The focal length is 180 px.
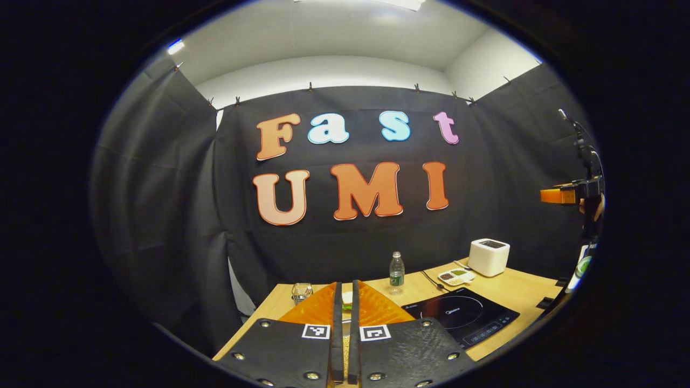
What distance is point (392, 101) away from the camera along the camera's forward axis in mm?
836

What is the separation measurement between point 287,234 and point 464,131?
123.1cm

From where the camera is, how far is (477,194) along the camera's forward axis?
2.556 ft

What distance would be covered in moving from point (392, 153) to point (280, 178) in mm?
591

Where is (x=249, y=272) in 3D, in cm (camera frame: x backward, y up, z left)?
(-79.7, -48.7, 54.8)

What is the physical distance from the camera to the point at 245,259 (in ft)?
2.588

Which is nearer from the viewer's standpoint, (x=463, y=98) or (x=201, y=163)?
(x=201, y=163)

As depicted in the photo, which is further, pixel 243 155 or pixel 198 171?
pixel 243 155

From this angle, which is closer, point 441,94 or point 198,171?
point 198,171

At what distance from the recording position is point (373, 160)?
0.832 meters

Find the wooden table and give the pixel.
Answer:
(512,293)

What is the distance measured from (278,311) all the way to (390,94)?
1350 millimetres

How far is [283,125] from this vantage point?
839 millimetres

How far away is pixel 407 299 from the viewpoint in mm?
506

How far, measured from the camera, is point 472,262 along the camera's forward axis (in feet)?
1.988

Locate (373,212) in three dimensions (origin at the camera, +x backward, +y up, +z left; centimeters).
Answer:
(-82.9, -7.7, -13.8)

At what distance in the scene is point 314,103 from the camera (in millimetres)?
861

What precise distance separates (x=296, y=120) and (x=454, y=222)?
3.550 feet
